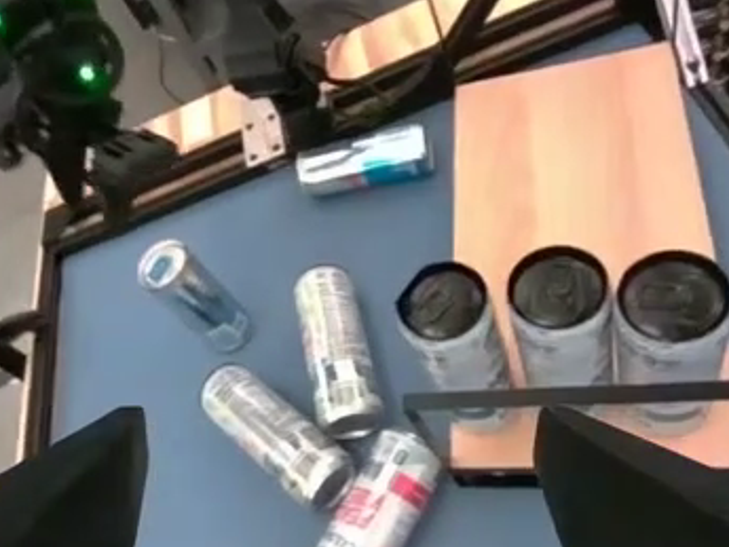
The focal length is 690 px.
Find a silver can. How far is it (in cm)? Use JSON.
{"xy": [349, 406], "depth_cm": 56.6}
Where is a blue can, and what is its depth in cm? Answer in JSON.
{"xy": [176, 279], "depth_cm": 60.3}
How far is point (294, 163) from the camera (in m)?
0.783
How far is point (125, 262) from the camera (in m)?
0.844
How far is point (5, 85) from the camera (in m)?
0.455
